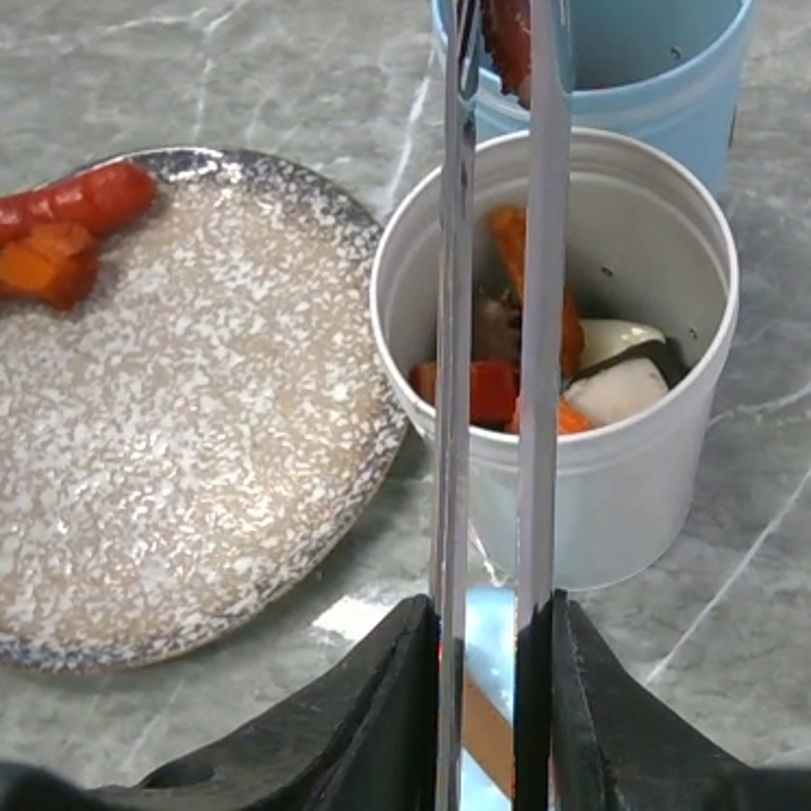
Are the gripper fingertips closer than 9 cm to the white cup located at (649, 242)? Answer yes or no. No
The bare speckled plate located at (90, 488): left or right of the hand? left
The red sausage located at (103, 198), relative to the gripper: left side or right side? left
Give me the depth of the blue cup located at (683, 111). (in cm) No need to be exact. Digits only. 27
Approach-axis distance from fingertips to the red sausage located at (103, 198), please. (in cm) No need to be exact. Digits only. 31
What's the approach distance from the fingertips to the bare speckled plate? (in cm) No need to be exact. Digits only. 18
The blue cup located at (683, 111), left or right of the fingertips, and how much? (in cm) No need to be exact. right by 6
